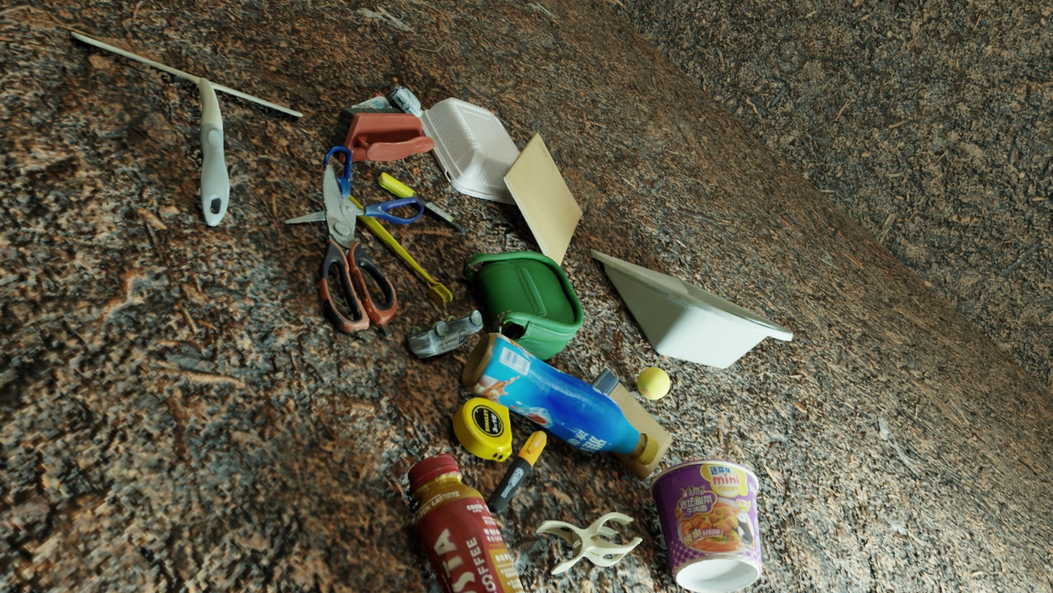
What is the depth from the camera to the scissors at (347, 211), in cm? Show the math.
Opposite edges: (324, 157), (421, 216)
Physical size parallel to the image plane: about 12.3 cm
Apparent size = sqrt((421 - 324)^2 + (216 - 157)^2) = 114 px
Focal length: about 750 px
Distance from the camera = focal length * physical size / apparent size = 750 * 12.3 / 114 = 80.9 cm
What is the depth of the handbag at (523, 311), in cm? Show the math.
Opposite edges: (490, 254), (547, 359)
Physical size parallel to the image plane: about 13.7 cm
Apparent size = sqrt((547 - 490)^2 + (359 - 254)^2) = 119 px
Distance from the camera = focal length * physical size / apparent size = 750 * 13.7 / 119 = 86.3 cm
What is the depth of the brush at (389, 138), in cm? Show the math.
Opposite edges: (334, 138), (433, 141)
Physical size parallel to the image plane: about 12.5 cm
Apparent size = sqrt((433 - 334)^2 + (141 - 138)^2) = 99 px
Distance from the camera = focal length * physical size / apparent size = 750 * 12.5 / 99 = 94.7 cm
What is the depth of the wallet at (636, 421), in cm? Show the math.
Opposite edges: (592, 385), (661, 458)
Physical size parallel to the image plane: about 11.4 cm
Apparent size = sqrt((661 - 592)^2 + (458 - 385)^2) = 100 px
Distance from the camera = focal length * physical size / apparent size = 750 * 11.4 / 100 = 85.5 cm
